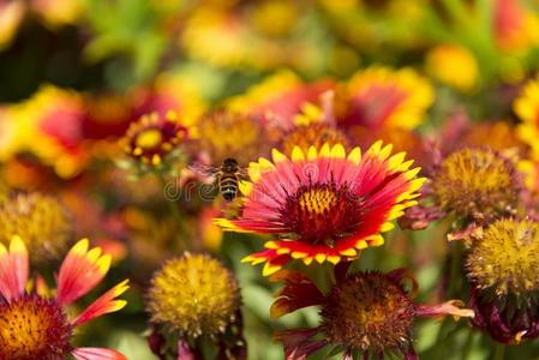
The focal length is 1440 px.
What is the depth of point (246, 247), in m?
0.552
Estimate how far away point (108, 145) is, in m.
0.626
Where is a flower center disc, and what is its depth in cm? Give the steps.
Pixel: (367, 313)
Edges: (321, 313), (413, 313)
Size in pixels = 413 − 321 = 92 px
Real size ≈ 2.7 cm
Depth = focal length × real size / size in pixels = 1440 × 2.7 / 92 = 42.3 cm
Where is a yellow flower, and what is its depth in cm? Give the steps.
Pixel: (193, 295)
Edges: (149, 291), (239, 301)
Size in pixels = √((239 − 149)² + (301 − 291)²) = 91 px
Real size ≈ 2.9 cm
Depth = focal length × real size / size in pixels = 1440 × 2.9 / 91 = 45.9 cm
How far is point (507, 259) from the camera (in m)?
0.432
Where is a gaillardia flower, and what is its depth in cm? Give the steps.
Pixel: (324, 202)
Edges: (221, 226), (423, 180)
Size in pixels = √((423 − 221)² + (226 − 180)²) = 207 px
Real size ≈ 6.3 cm
Depth = focal length × real size / size in pixels = 1440 × 6.3 / 207 = 43.8 cm
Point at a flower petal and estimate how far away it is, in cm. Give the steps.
Pixel: (81, 271)
Edges: (60, 303), (97, 247)
Size in pixels = √((97 − 60)² + (303 − 247)²) = 67 px
Real size ≈ 2.2 cm
Depth = focal length × real size / size in pixels = 1440 × 2.2 / 67 = 47.3 cm
